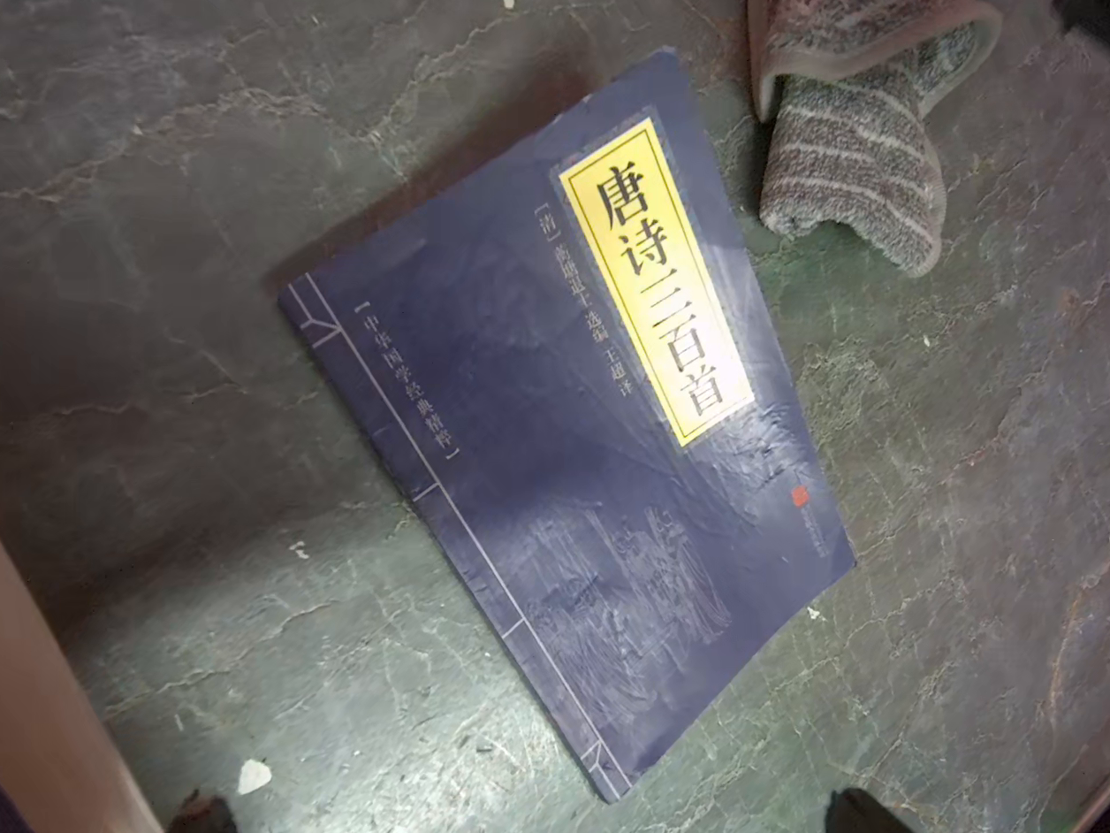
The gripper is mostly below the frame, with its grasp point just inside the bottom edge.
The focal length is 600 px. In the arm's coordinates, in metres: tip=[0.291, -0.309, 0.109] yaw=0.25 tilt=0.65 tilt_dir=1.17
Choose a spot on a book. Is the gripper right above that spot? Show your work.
Book: at (543, 337)
Spot straight below the gripper: (402, 674)
Gap right in the image ≈ 0.041 m
Gap up in the image ≈ 0.098 m
Image right, in the arm's axes = (cos(yaw), sin(yaw)) = (cos(0.25), sin(0.25)) = (0.969, 0.247)
Image up, in the arm's axes = (-sin(yaw), cos(yaw)) = (-0.247, 0.969)
Move = gap right · image right + gap up · image up = 0.041 · (0.969, 0.247) + 0.098 · (-0.247, 0.969) = (0.016, 0.105) m
Goal = tip + move = (0.291, -0.309) + (0.016, 0.105) = (0.307, -0.204) m
Distance to move = √(0.016² + 0.105²) = 0.106 m
Lined up (within 0.02 m)? 0.106 ≥ 0.02, so no
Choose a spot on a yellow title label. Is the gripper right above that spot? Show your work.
Yellow title label: at (619, 186)
Spot straight below the gripper: (402, 674)
Gap right in the image ≈ 0.062 m
Gap up in the image ≈ 0.141 m
Image right, in the arm's axes = (cos(yaw), sin(yaw)) = (cos(0.25), sin(0.25)) = (0.969, 0.247)
Image up, in the arm's axes = (-sin(yaw), cos(yaw)) = (-0.247, 0.969)
Move = gap right · image right + gap up · image up = 0.062 · (0.969, 0.247) + 0.141 · (-0.247, 0.969) = (0.025, 0.152) m
Goal = tip + move = (0.291, -0.309) + (0.025, 0.152) = (0.316, -0.157) m
Distance to move = √(0.025² + 0.152²) = 0.154 m
Lined up (within 0.02 m)? 0.154 ≥ 0.02, so no
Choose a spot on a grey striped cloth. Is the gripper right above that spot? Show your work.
Grey striped cloth: at (855, 164)
Spot straight below the gripper: (402, 674)
Gap right in the image ≈ 0.159 m
Gap up in the image ≈ 0.166 m
Image right, in the arm's axes = (cos(yaw), sin(yaw)) = (cos(0.25), sin(0.25)) = (0.969, 0.247)
Image up, in the arm's axes = (-sin(yaw), cos(yaw)) = (-0.247, 0.969)
Move = gap right · image right + gap up · image up = 0.159 · (0.969, 0.247) + 0.166 · (-0.247, 0.969) = (0.113, 0.200) m
Goal = tip + move = (0.291, -0.309) + (0.113, 0.200) = (0.404, -0.109) m
Distance to move = √(0.113² + 0.200²) = 0.230 m
Lined up (within 0.02 m)? 0.230 ≥ 0.02, so no
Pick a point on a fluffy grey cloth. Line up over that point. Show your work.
Fluffy grey cloth: at (872, 34)
Spot straight below the gripper: (402, 674)
Gap right in the image ≈ 0.155 m
Gap up in the image ≈ 0.203 m
Image right, in the arm's axes = (cos(yaw), sin(yaw)) = (cos(0.25), sin(0.25)) = (0.969, 0.247)
Image up, in the arm's axes = (-sin(yaw), cos(yaw)) = (-0.247, 0.969)
Move = gap right · image right + gap up · image up = 0.155 · (0.969, 0.247) + 0.203 · (-0.247, 0.969) = (0.100, 0.235) m
Goal = tip + move = (0.291, -0.309) + (0.100, 0.235) = (0.391, -0.074) m
Distance to move = √(0.100² + 0.235²) = 0.255 m
Already lined up (within 0.02 m)? 0.255 ≥ 0.02, so no
